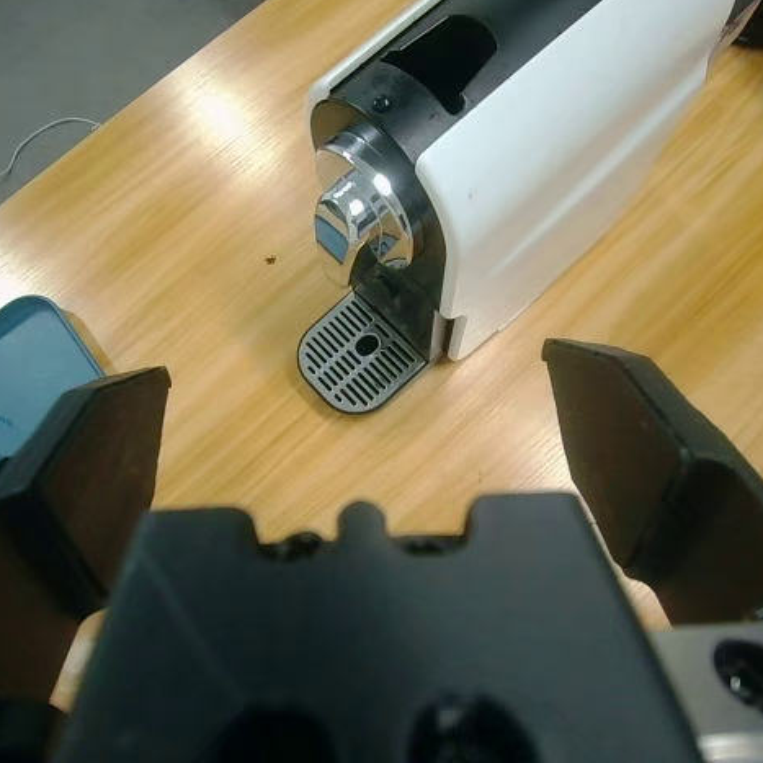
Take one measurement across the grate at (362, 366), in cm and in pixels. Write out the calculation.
Real size ≈ 8.1 cm
Edge pixels: (318, 323), (392, 396)
Apparent size = sqrt((392 - 318)^2 + (396 - 323)^2) = 104 px
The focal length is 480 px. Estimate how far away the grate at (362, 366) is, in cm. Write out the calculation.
Distance = focal length * real size / apparent size = 480 * 8.1 / 104 = 37.4 cm
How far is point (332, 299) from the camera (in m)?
0.407
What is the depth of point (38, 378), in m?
0.412
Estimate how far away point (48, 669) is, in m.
0.078
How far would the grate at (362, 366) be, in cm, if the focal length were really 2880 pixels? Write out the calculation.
Distance = focal length * real size / apparent size = 2880 * 8.1 / 104 = 224.3 cm
